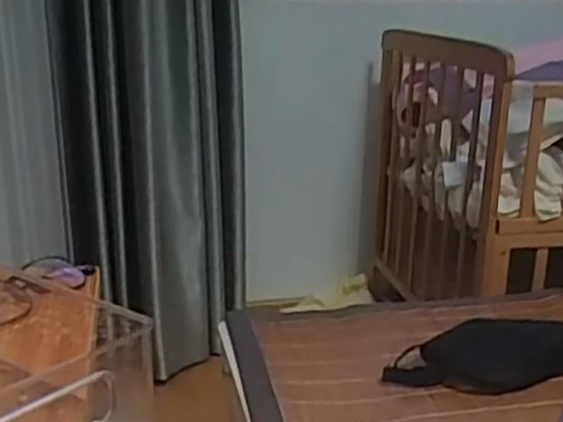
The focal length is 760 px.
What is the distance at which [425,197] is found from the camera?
69.02 inches

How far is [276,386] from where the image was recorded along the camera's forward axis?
44.35 inches

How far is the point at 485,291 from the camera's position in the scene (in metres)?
1.45

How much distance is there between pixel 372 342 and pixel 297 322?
0.13m

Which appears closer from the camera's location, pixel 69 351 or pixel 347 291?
pixel 69 351

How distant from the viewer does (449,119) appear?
1544 millimetres

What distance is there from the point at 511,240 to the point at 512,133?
0.680 feet

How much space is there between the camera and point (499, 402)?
1.08m

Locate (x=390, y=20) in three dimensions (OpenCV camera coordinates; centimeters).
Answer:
(28.9, -50.4, 200.6)

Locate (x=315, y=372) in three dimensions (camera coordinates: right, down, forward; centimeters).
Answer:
(5.2, 24.8, 116.9)

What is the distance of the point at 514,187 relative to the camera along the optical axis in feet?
4.64

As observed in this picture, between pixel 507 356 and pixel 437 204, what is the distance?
22.25 inches

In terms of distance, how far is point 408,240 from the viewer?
6.043ft

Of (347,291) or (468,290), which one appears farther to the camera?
(347,291)

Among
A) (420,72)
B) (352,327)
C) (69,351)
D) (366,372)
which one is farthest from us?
(420,72)

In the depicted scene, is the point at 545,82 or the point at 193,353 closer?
the point at 545,82

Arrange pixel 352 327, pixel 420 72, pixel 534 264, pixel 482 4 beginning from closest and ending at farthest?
pixel 352 327 < pixel 534 264 < pixel 420 72 < pixel 482 4

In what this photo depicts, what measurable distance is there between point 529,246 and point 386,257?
1.843 ft

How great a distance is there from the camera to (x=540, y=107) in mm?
1346

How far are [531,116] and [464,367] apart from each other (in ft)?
1.61

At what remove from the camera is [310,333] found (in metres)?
1.28

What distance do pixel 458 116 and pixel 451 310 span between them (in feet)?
1.42

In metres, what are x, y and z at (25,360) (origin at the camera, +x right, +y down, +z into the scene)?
(-0.176, 0.103, 0.529)
